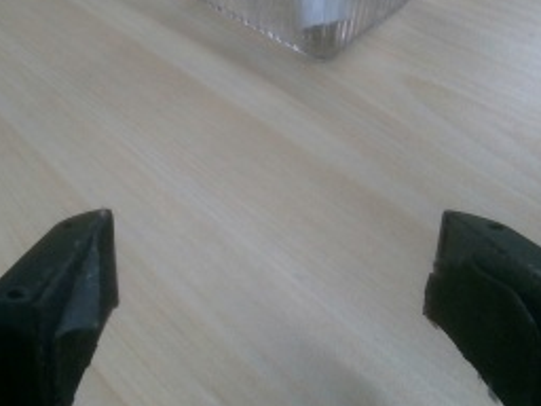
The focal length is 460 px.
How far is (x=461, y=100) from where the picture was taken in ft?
0.71

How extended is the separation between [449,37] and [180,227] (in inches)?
6.60

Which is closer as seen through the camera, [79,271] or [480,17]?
[79,271]

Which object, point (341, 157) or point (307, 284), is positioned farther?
point (341, 157)

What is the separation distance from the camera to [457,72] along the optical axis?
0.23m

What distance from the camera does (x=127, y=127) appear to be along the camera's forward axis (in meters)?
0.21

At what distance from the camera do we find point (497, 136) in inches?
7.97

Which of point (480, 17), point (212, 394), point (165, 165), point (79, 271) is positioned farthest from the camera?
point (480, 17)

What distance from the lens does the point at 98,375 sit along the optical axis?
148mm

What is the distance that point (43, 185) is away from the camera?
0.19 m

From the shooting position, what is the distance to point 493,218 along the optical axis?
180 millimetres

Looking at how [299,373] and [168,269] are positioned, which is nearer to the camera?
[299,373]

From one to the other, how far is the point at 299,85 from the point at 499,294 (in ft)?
0.53

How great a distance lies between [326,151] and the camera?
20.0cm

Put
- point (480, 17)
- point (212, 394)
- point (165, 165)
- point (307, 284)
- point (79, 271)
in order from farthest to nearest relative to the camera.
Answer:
point (480, 17) > point (165, 165) > point (307, 284) > point (212, 394) > point (79, 271)

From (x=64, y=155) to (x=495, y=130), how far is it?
0.19 metres

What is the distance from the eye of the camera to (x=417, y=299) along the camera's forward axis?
16.3 cm

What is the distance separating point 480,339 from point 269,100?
0.16m

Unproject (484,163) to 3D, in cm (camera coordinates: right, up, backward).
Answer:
(8.7, 1.6, -19.5)

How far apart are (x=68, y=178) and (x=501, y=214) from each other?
177 millimetres

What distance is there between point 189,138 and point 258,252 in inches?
2.63

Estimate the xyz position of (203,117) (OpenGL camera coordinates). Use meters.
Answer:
(-0.031, 0.040, -0.214)

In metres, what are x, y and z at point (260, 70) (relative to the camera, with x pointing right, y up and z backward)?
(-0.005, 0.066, -0.231)
